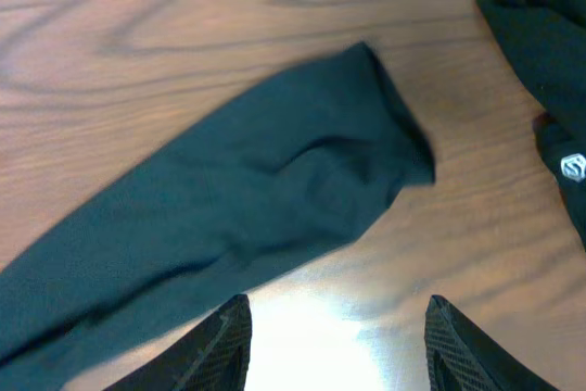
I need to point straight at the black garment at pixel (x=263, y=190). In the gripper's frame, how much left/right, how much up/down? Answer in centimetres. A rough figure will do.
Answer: 6 cm to the left, then 3 cm down
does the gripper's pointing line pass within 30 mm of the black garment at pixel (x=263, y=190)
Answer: no
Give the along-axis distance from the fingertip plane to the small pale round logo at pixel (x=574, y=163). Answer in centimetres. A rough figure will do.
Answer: 14 cm
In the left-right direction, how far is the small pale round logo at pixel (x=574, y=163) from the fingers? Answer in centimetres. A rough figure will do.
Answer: 15 cm to the right
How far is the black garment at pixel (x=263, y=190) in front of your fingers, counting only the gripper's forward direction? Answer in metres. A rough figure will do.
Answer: 0.16 m
